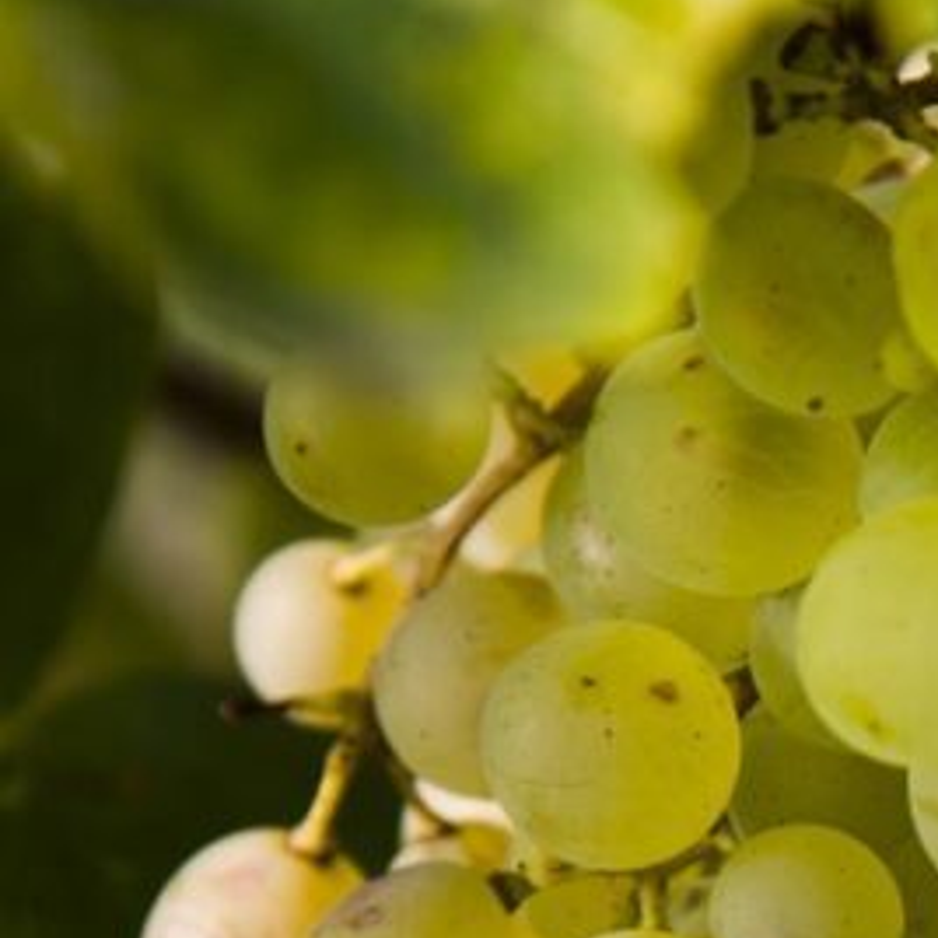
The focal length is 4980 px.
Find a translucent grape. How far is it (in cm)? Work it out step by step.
Location: (712, 474)
Opposite edges: (596, 411), (831, 540)
Span in the image = √((831 - 596)² + (540 - 411)²) = 268 px
Actual span ≈ 1.5 cm
Distance from the camera = focal length · actual span / span in the image = 4980 · 1.5 / 268 = 27.9 cm
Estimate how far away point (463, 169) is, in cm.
24.9
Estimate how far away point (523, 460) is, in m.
0.300
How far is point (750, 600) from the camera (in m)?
0.295
